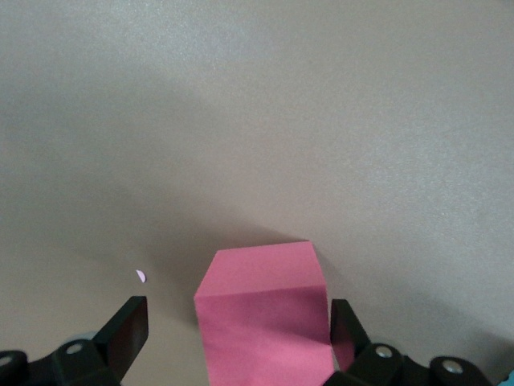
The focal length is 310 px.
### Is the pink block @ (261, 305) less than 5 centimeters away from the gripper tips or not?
yep

